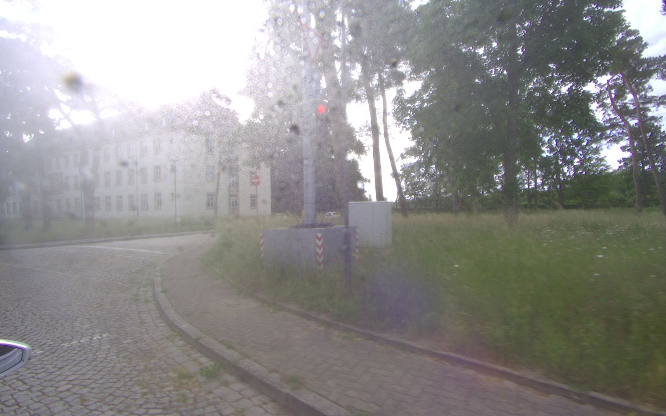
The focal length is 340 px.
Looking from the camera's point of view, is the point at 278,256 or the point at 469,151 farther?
the point at 469,151

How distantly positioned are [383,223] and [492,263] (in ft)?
12.2

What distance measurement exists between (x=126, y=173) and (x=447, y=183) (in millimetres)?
45039

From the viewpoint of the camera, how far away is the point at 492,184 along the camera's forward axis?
17790 mm

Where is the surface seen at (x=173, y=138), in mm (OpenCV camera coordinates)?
(-20617, -9379, 43962)

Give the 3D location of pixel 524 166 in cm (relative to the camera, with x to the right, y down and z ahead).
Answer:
(946, -227, 1688)

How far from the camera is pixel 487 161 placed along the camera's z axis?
17.4m

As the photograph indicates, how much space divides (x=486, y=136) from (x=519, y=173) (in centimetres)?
350

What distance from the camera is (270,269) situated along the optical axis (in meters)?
6.24

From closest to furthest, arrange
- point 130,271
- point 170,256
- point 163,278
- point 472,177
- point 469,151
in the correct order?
1. point 163,278
2. point 130,271
3. point 170,256
4. point 469,151
5. point 472,177

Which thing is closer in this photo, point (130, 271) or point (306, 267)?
point (306, 267)

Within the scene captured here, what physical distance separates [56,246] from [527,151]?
2366 cm

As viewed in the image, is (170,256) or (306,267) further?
(170,256)

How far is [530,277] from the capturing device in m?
4.32

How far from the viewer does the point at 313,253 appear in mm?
5940

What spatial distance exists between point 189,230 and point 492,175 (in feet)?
73.5

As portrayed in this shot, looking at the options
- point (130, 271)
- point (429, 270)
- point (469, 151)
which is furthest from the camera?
point (469, 151)

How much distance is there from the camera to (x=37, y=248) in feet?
49.6

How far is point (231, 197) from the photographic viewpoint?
162ft

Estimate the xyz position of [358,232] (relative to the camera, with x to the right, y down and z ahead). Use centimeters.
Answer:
(52, 36, 707)

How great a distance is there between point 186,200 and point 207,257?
117ft

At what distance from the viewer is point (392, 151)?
106ft

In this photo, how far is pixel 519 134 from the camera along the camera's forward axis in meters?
16.7
